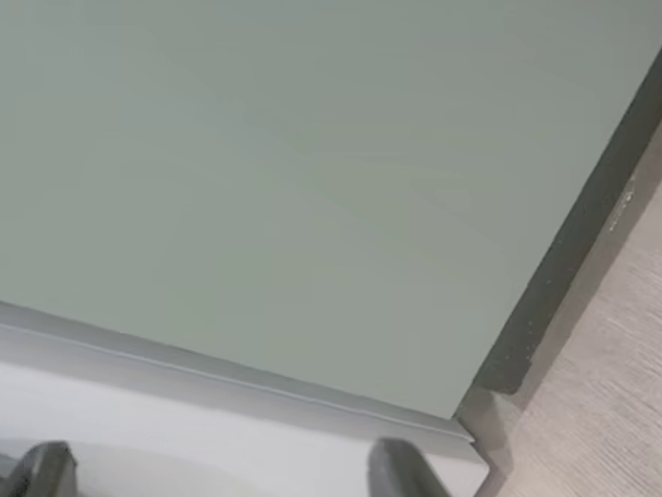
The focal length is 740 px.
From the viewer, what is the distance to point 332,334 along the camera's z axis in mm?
570

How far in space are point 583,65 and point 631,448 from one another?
0.946 feet

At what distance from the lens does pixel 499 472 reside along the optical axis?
69.4cm

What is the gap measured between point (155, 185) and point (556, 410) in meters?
0.41

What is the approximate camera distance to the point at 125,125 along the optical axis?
46.7cm

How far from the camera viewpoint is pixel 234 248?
0.52 metres

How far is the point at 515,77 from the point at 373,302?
0.592ft

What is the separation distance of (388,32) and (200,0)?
0.406 ft

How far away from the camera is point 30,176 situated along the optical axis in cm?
45.3

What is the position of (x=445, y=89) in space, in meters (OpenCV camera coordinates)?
(0.074, -0.103, 0.545)

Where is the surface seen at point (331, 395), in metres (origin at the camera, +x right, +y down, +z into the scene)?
(0.001, 0.119, 0.599)

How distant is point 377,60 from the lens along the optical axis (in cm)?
52.0

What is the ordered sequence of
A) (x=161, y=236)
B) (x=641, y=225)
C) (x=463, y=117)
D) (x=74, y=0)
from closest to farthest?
(x=74, y=0)
(x=161, y=236)
(x=463, y=117)
(x=641, y=225)

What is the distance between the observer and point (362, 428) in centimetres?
60.5

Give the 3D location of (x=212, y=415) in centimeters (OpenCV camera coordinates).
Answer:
(-8.7, 12.3, 53.3)

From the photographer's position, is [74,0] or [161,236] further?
[161,236]

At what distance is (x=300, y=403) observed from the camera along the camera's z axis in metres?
0.58

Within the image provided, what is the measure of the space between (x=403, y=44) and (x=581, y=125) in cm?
16.0

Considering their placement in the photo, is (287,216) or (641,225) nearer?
(287,216)

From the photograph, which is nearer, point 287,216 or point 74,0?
point 74,0

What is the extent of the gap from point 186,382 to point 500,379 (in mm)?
305

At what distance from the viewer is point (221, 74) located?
1.581ft

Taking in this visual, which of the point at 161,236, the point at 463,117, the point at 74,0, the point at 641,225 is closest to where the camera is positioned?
the point at 74,0
